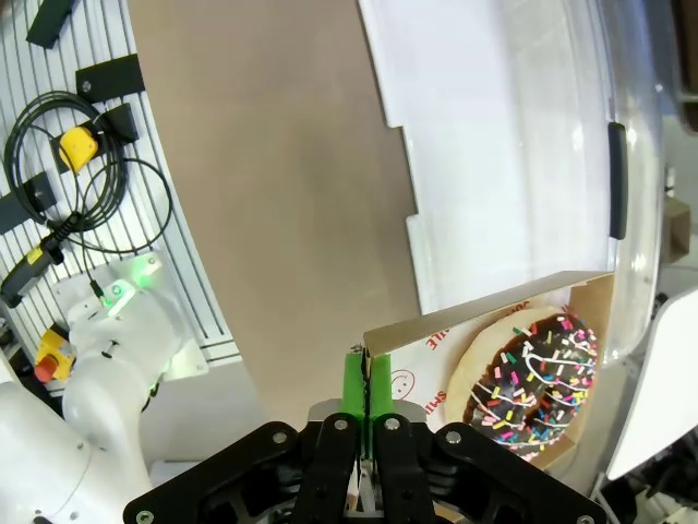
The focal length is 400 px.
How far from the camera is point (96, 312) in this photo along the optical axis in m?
0.550

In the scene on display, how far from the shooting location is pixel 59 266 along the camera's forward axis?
55.3 cm

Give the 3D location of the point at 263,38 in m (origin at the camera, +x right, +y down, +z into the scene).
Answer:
(-0.094, -0.238, 0.352)

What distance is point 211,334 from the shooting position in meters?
0.637

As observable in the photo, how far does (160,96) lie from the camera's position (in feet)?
1.178

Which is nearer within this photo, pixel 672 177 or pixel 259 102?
pixel 259 102

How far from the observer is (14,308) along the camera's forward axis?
22.39 inches

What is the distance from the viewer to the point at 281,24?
34.8cm

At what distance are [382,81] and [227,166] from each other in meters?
0.185

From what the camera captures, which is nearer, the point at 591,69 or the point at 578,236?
the point at 591,69

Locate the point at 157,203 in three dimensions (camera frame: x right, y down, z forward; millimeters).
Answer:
(-299, -102, 545)

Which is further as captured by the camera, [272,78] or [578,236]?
[578,236]

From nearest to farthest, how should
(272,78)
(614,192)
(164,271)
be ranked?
(614,192)
(272,78)
(164,271)

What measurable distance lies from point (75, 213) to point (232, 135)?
0.342 meters

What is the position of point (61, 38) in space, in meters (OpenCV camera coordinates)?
(-0.452, -0.357, 0.410)

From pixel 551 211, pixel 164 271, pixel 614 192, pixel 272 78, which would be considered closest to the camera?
pixel 614 192

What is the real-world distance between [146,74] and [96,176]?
0.794ft

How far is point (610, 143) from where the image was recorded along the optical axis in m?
0.243

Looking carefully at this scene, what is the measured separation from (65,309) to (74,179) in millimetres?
241

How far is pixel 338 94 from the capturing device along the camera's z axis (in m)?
0.386

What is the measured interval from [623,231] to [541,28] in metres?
0.275

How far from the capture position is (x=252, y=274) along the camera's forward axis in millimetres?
454

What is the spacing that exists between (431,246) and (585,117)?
0.266m
